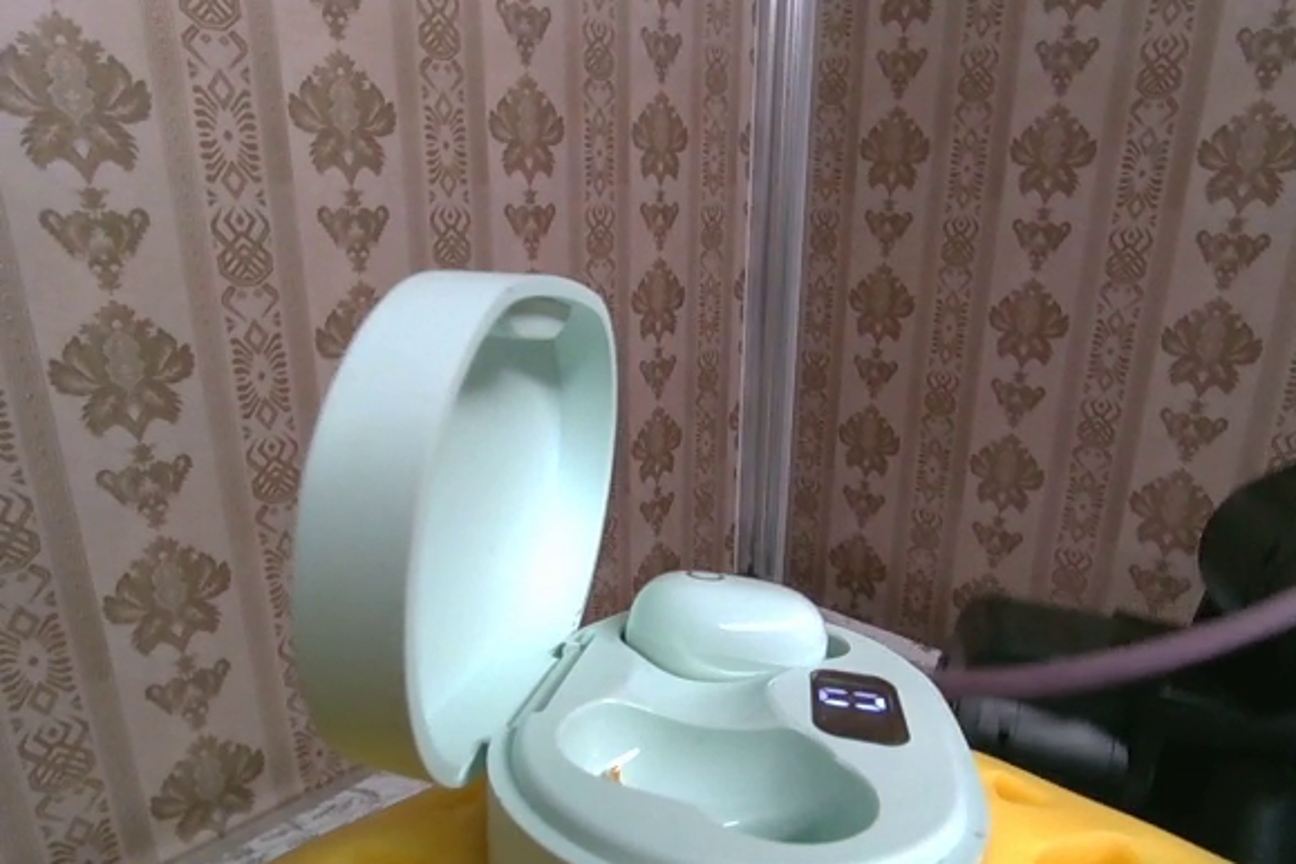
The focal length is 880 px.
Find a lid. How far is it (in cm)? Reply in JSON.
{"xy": [464, 444], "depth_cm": 8.2}
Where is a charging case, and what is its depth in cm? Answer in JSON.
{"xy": [726, 842], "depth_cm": 5.6}
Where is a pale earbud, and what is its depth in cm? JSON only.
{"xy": [706, 627], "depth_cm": 8.5}
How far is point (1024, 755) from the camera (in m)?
0.252
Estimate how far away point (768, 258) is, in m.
0.861
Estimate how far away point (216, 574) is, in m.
0.533
